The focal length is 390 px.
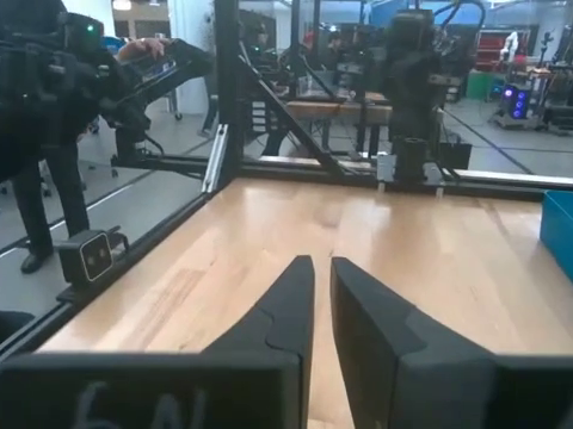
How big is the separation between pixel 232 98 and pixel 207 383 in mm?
765

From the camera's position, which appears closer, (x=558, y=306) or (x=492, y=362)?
(x=492, y=362)

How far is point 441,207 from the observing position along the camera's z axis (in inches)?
26.10

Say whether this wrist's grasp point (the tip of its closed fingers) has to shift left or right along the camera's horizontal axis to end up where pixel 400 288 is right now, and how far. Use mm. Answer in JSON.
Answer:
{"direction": "right", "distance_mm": 116}

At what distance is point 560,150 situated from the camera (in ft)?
13.079

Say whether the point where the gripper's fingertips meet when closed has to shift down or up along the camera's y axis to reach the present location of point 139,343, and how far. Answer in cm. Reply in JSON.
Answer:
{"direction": "down", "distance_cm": 9.6}

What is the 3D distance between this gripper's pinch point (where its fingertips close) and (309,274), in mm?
23

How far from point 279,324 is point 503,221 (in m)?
0.652

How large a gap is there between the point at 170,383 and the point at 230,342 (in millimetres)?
25

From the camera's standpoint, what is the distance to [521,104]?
4.574 metres

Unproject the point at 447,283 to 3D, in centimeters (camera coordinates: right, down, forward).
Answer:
(18.4, 7.9, 44.1)

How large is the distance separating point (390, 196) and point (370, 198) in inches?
1.76

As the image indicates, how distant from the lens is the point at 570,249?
444mm

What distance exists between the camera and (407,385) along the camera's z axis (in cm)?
5.9

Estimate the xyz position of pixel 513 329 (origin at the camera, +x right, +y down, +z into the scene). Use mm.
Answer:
(218, 110, 367)

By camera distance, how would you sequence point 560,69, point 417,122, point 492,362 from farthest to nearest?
point 560,69 > point 417,122 > point 492,362

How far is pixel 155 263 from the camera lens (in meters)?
0.468

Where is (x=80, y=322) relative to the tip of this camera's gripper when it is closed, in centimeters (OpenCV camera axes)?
(-20.5, 8.4, 25.4)

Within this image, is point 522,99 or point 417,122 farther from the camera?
point 522,99

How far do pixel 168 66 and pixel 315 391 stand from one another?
0.760m

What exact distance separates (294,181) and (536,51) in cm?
486.8

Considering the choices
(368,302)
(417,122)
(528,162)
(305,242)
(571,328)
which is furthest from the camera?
(528,162)

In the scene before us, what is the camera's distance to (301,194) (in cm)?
71.8

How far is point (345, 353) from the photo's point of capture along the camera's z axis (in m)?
0.094

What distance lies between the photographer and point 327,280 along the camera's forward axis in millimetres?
442

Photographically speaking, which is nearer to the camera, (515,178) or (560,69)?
(515,178)

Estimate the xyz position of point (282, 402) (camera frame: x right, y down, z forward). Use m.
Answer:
(0.000, 0.018, 0.037)
